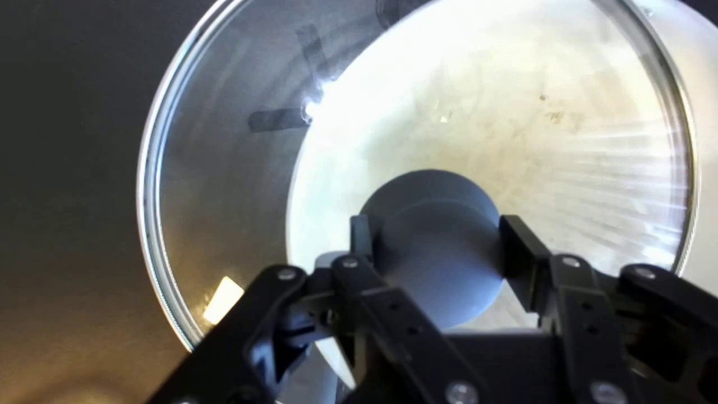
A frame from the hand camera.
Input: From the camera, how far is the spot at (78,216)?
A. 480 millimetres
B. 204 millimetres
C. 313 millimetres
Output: C. 313 millimetres
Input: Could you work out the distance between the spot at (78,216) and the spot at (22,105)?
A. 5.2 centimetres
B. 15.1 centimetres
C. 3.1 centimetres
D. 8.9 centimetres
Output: D. 8.9 centimetres
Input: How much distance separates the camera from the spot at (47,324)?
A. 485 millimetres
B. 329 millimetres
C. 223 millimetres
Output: B. 329 millimetres
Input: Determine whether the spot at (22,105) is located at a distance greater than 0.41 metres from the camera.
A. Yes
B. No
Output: B. No
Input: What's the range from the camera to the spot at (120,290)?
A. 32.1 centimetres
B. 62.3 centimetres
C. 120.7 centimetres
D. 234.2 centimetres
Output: A. 32.1 centimetres
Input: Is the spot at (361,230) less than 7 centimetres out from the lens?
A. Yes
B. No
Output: B. No
